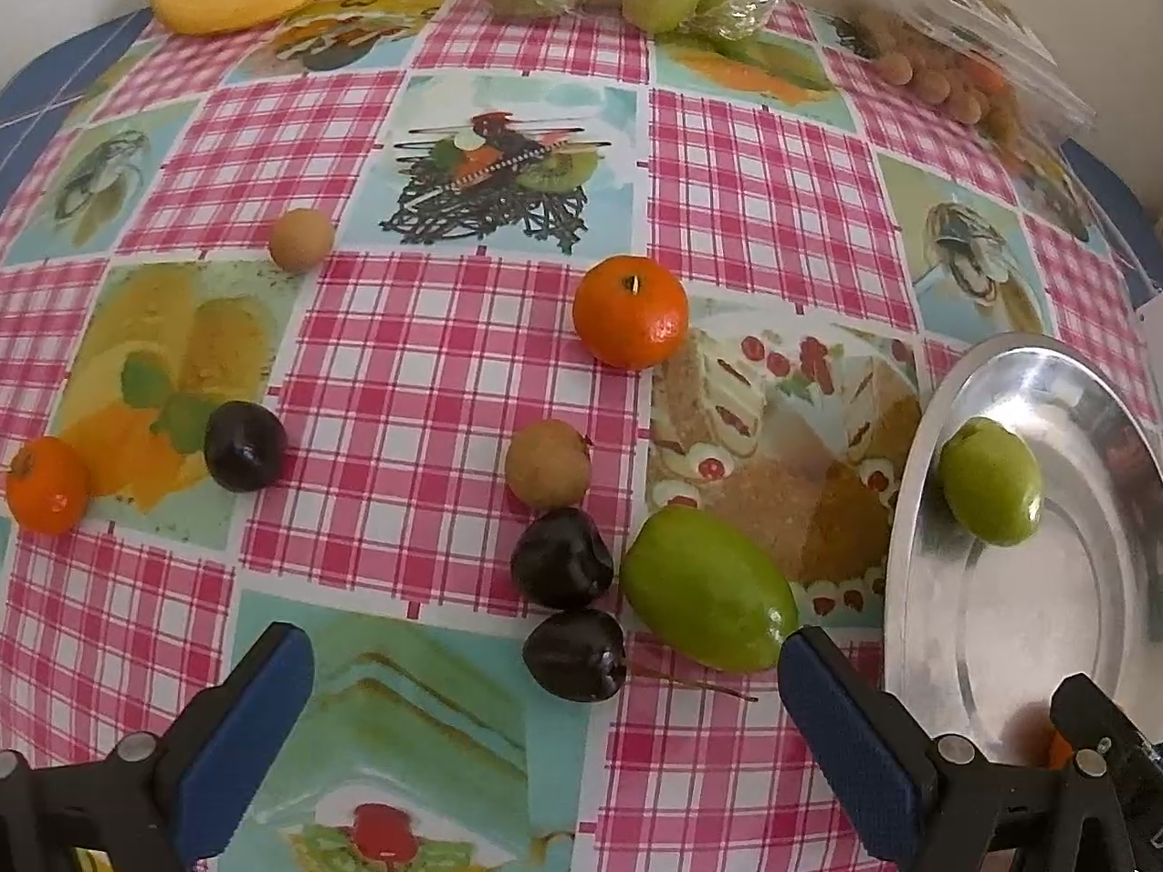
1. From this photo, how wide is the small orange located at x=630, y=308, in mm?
About 37 millimeters across.
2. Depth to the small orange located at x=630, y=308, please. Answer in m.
0.164 meters, roughly.
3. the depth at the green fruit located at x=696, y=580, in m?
0.138 meters or so.
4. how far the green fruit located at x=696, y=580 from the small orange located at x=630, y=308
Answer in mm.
I get 82 millimeters.
